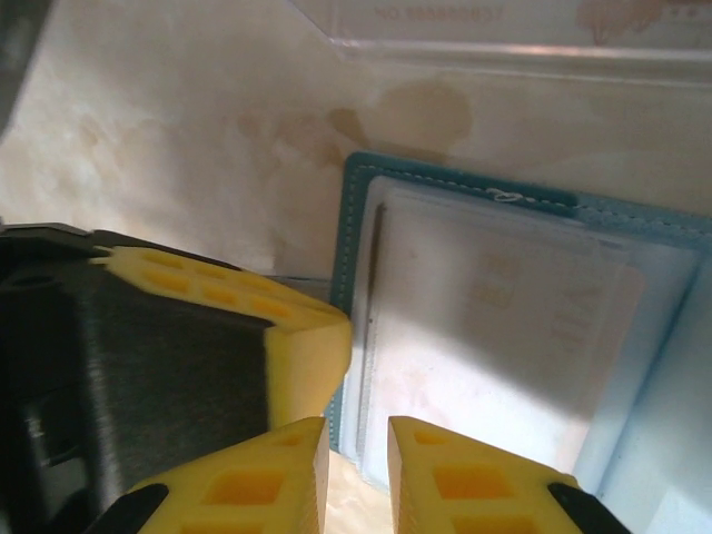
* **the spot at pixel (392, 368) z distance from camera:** 0.122 m
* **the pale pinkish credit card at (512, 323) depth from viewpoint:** 0.098 m
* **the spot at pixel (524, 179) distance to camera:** 0.098 m
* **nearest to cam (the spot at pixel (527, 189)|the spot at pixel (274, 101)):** the spot at pixel (527, 189)
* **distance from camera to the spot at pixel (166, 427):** 0.083 m
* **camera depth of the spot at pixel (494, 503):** 0.059 m
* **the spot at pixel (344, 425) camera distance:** 0.142 m
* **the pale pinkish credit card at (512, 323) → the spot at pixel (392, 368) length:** 0.038 m
